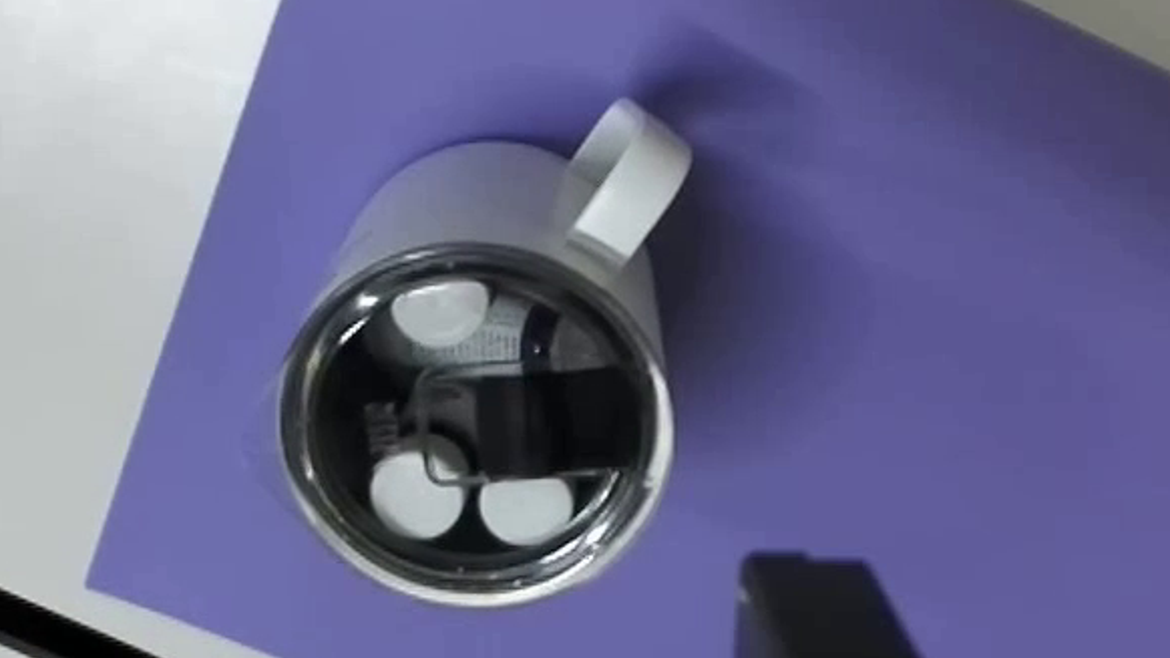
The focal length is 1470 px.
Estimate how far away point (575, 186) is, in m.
0.35
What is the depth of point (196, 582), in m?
0.45
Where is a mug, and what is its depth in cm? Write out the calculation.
Pixel: (473, 419)
Opposite edges: (297, 338), (664, 358)
Apparent size = √((664 - 297)² + (358 - 338)²) = 368 px
Actual size ≈ 7.7 cm
Distance = focal length · actual size / apparent size = 1470 · 7.7 / 368 = 30.8 cm
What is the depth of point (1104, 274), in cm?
39.5
